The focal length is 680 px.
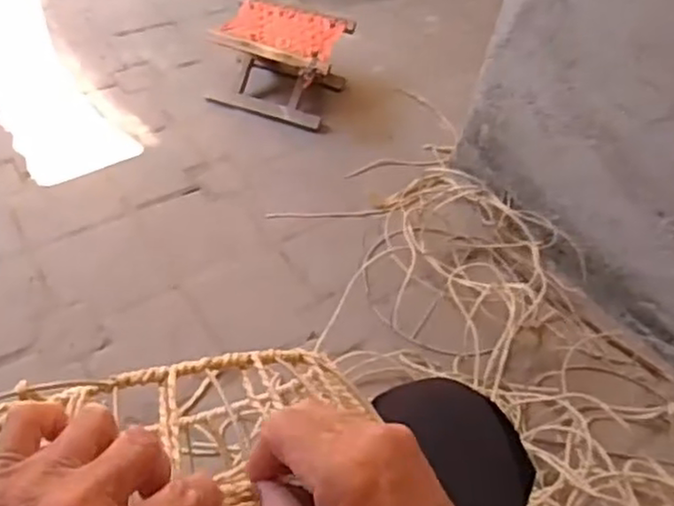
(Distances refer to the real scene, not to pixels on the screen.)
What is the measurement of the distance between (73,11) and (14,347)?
1191 mm

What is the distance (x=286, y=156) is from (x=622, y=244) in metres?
0.67

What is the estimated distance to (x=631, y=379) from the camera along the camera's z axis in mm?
1291

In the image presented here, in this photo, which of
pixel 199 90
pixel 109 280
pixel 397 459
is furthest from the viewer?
pixel 199 90

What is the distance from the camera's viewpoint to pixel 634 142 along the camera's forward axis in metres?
1.17

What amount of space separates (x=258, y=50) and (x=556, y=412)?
0.91 metres

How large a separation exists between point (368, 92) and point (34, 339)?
1.07 metres

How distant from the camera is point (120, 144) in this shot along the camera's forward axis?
1449mm

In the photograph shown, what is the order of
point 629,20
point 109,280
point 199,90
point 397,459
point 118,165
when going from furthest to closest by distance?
point 199,90
point 118,165
point 109,280
point 629,20
point 397,459

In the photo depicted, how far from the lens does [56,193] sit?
1.32 meters

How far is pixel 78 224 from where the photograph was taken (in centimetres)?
127.1

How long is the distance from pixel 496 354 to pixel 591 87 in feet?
1.55

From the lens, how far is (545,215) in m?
1.37

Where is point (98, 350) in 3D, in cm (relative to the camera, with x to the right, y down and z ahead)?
(-39.2, 15.8, 109.7)

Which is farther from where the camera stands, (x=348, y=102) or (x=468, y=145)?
(x=348, y=102)

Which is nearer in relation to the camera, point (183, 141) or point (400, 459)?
point (400, 459)

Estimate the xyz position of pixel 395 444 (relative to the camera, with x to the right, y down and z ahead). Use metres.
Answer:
(0.024, 0.084, 0.324)

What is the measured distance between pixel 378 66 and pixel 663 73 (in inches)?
36.61

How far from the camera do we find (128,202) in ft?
4.41

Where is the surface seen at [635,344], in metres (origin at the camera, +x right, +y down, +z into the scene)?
(0.532, 0.156, 1.353)

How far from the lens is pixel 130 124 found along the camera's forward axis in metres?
1.50

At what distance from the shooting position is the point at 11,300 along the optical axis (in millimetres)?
1119
